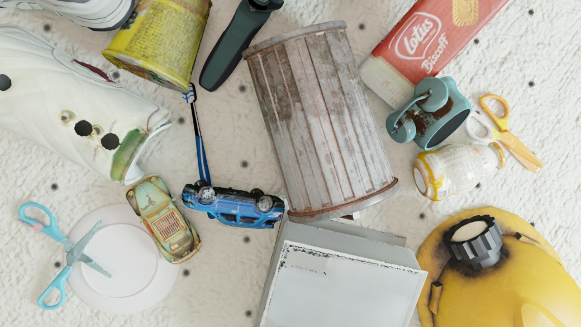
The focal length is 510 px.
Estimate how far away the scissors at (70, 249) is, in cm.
59.7
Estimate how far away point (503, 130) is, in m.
0.66
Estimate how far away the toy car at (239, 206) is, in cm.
59.6
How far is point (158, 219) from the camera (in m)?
0.57
